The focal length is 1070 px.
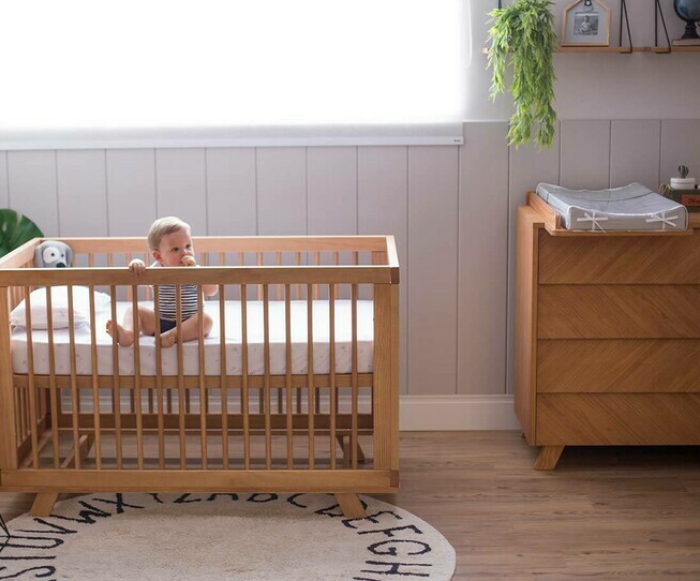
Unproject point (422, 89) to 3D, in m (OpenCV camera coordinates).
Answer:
(0.24, -0.66, 3.51)

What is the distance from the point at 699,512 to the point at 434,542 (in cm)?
76

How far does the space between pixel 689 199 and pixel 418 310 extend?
37.4 inches

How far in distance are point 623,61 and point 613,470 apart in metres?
1.30

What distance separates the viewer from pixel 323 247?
10.8 feet

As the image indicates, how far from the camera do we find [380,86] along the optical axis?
138 inches

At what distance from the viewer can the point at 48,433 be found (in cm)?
323

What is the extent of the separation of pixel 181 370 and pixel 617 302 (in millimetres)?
1270

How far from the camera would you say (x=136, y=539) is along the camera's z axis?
106 inches

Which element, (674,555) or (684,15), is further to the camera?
(684,15)

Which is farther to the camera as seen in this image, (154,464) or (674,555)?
(154,464)

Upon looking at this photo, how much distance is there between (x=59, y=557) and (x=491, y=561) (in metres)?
1.06

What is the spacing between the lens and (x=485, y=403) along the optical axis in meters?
3.66

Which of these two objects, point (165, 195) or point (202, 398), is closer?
point (202, 398)

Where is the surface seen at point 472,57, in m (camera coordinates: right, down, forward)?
(0.40, -0.76, 3.46)

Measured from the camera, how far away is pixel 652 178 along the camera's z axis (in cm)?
351

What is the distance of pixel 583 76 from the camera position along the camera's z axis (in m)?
3.46

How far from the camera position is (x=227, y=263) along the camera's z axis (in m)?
3.53

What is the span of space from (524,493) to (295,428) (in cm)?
68

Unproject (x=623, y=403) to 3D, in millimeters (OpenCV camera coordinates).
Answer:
(810, 335, 3160)

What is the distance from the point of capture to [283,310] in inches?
125
